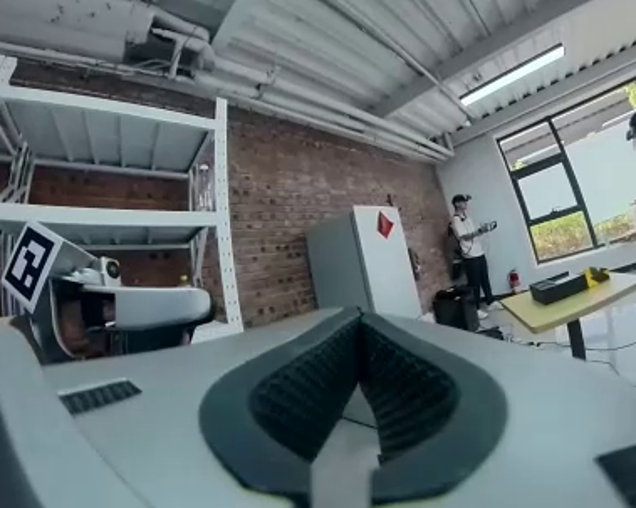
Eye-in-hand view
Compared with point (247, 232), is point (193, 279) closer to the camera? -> Yes
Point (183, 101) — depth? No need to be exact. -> About 1.5 m
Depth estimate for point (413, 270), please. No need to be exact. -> About 2.1 m
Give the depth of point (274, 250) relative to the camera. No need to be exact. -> About 1.8 m
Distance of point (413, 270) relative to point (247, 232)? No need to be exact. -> About 1.4 m
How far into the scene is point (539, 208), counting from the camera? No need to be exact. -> About 2.9 m
